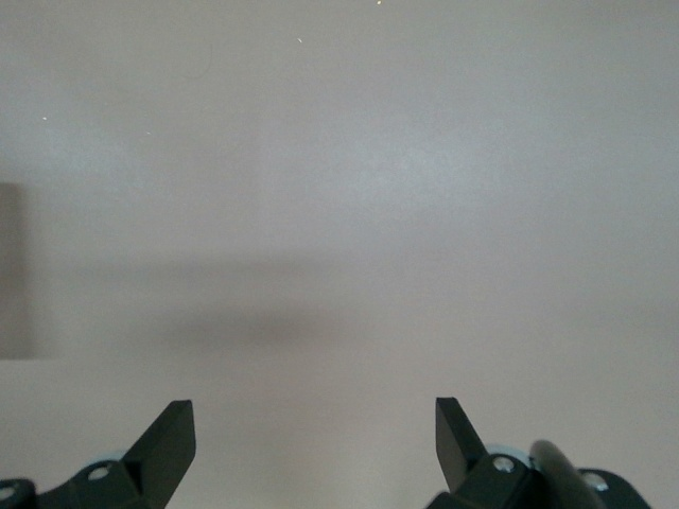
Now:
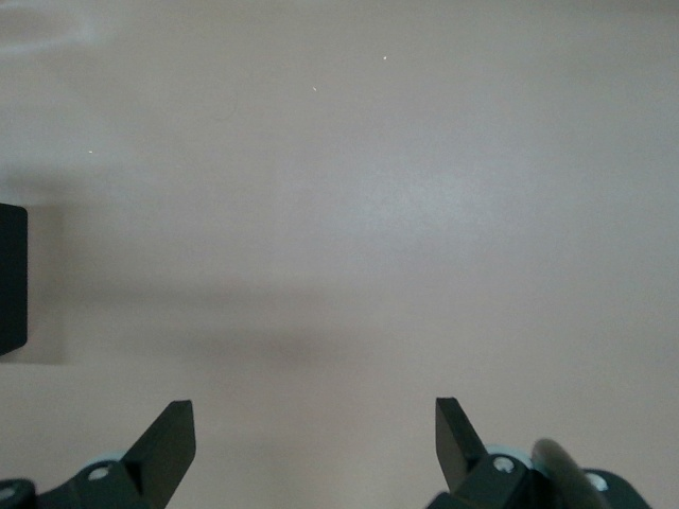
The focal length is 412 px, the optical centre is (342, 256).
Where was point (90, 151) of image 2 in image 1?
[44, 117]
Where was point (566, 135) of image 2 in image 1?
[580, 88]
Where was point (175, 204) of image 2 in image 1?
[147, 176]
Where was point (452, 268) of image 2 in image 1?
[456, 239]
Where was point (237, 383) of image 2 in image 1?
[227, 369]
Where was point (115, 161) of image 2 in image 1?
[74, 129]
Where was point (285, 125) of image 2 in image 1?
[268, 83]
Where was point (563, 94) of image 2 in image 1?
[579, 42]
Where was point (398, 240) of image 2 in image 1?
[397, 209]
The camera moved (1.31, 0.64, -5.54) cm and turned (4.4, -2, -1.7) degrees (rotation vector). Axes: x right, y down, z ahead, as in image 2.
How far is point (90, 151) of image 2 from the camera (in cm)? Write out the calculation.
In image 1: (44, 117)
Lens distortion: small
Without the rotation = (44, 117) rotated by (-4.4, 2, 1.7) degrees = (75, 146)
Disparity in x = 75 − 90 = -15 px
Pixels from centre = 75 − 342 = -267 px
Depth = (focal length × move right − pixels from centre × move ahead) ÷ disparity = (412 × 1.31 − (-267) × (-5.54)) ÷ (-15) = (539.72 − 1479.18) ÷ (-15) = -939.46 ÷ (-15) = 62.6 cm
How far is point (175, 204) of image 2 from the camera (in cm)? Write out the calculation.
In image 1: (147, 176)
Lens distortion: small
Without the rotation = (147, 176) rotated by (-4.4, 2, 1.7) degrees = (168, 204)
Disparity in x = 168 − 175 = -7 px, too small to triangulate
Depth by eye ≈ 63.7 cm
